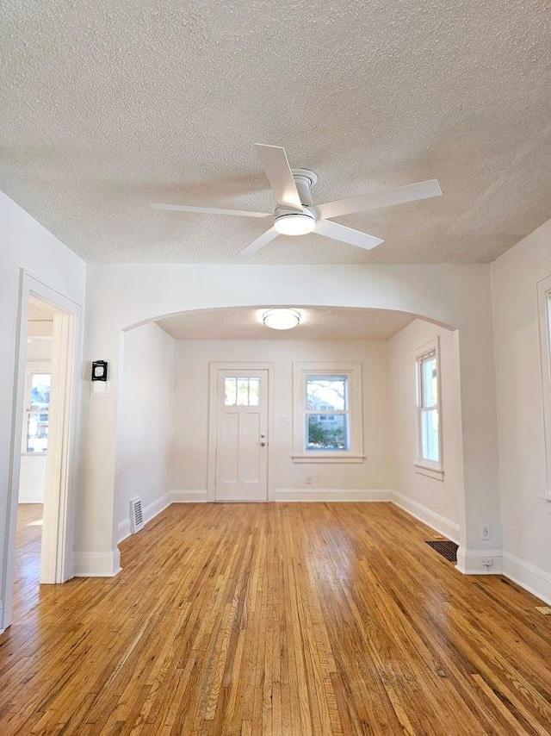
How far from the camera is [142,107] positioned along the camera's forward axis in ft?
6.77

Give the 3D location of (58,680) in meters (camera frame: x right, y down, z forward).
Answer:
(-1.03, 1.48, 2.28)

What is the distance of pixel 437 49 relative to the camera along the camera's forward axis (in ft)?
5.67

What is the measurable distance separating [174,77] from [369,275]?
2.62m

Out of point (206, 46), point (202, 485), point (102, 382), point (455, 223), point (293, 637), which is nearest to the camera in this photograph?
point (206, 46)

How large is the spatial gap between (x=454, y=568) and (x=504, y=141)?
3.27 m

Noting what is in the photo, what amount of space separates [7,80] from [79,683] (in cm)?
264

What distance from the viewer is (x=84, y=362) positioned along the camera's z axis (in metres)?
4.05

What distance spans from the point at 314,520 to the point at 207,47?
531 centimetres

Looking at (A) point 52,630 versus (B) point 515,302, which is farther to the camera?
(B) point 515,302

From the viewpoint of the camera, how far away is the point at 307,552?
4520 millimetres

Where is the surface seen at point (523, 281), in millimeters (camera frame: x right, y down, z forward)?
(1869, -651, 3617)

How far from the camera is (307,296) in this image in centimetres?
415

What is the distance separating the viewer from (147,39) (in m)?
1.69

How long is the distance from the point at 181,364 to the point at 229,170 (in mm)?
5267

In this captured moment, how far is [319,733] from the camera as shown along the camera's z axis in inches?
74.1

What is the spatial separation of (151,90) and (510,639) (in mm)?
3325

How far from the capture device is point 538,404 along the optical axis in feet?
11.2

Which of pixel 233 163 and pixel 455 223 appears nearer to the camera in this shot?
pixel 233 163

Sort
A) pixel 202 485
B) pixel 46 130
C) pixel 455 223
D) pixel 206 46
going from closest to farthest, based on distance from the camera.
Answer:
pixel 206 46 → pixel 46 130 → pixel 455 223 → pixel 202 485

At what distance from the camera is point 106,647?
2611 mm

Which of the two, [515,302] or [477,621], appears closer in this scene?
[477,621]

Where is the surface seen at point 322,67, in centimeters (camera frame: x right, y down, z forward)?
(18, -114, 182)
